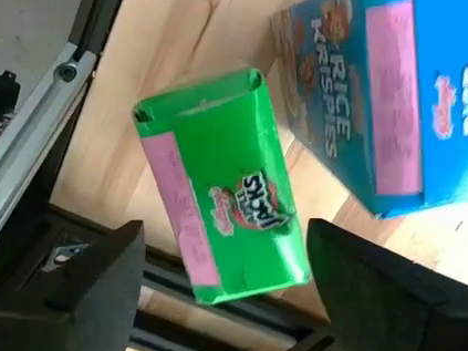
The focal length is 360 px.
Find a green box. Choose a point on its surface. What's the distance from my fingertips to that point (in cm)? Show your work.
Where the fingertips would meet: pixel (230, 233), depth: about 10.9 cm
Green box: pixel (221, 183), depth: about 11.0 cm
Ahead = object depth - fingertip depth = 11.0 - 10.9 = 0.1 cm
Right of the fingertips: about -0.3 cm
Down from the fingertips: about -1.5 cm
Total distance = sqrt(ahead^2 + right^2 + down^2) = sqrt(0.1^2 + (-0.3)^2 + (-1.5)^2) = 1.5 cm
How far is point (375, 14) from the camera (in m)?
0.09
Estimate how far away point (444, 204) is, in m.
0.11
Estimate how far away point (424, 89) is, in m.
0.10
